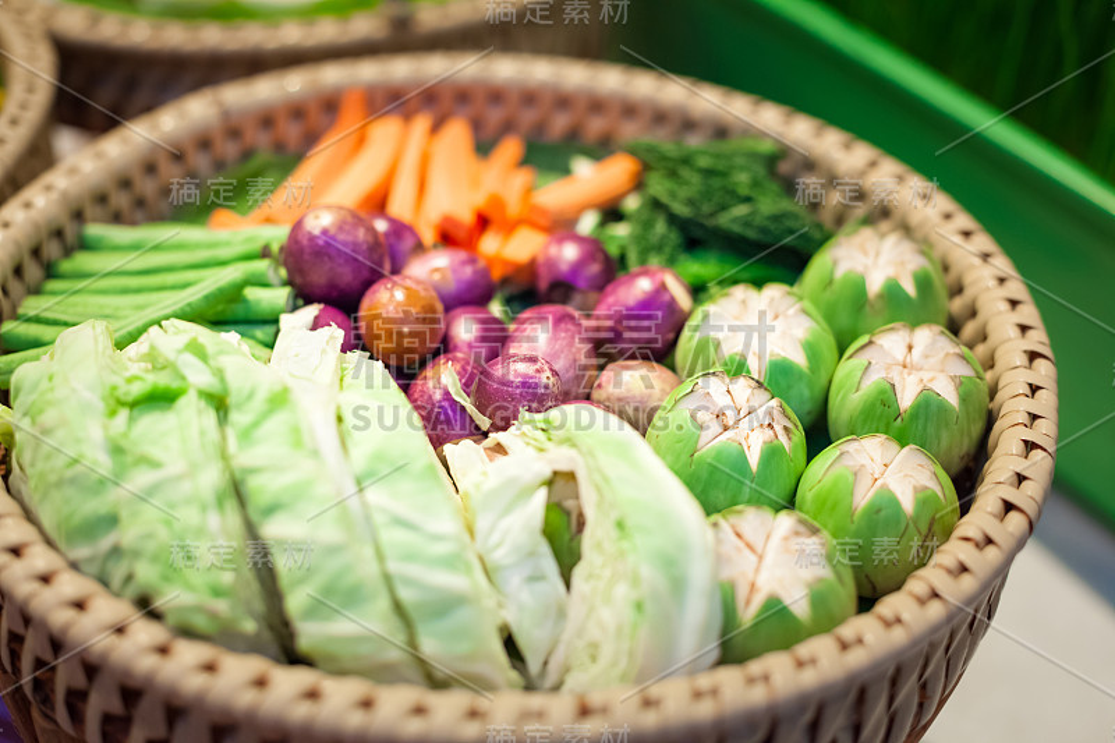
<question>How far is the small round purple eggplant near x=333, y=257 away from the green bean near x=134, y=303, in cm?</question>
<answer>7.2 centimetres.</answer>
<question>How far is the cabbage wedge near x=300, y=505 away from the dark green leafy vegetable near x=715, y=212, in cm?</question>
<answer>24.2 centimetres.</answer>
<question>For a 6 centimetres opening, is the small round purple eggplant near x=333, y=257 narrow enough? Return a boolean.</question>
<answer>True</answer>
